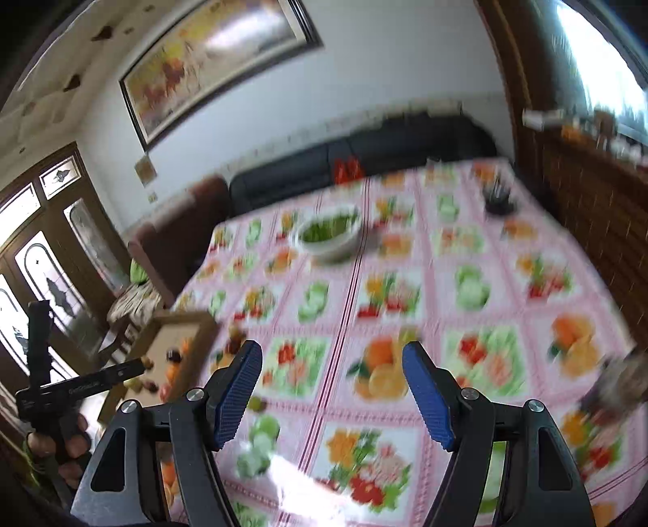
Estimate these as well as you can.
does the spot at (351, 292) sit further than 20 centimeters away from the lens yep
